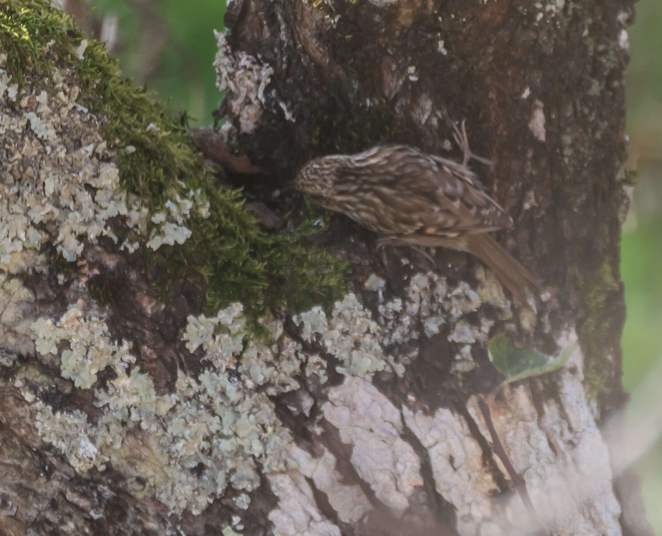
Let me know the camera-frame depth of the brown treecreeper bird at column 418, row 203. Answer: 0.329 m.
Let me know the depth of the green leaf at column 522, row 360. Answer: 0.308 m.
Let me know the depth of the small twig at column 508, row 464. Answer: 0.300 m.
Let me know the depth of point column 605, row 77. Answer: 0.311 m.
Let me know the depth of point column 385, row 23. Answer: 0.296 m.
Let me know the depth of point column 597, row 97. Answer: 0.311 m.
